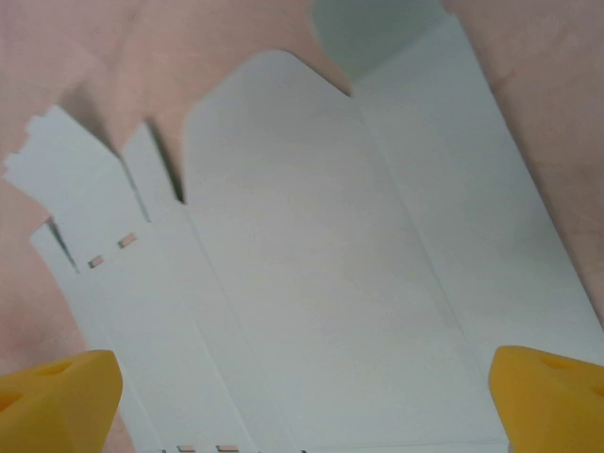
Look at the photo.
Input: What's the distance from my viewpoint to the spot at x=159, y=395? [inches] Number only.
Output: 10
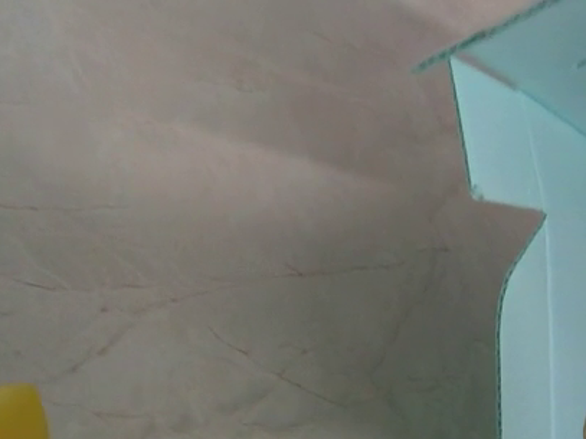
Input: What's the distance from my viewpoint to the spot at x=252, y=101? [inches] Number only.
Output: 9
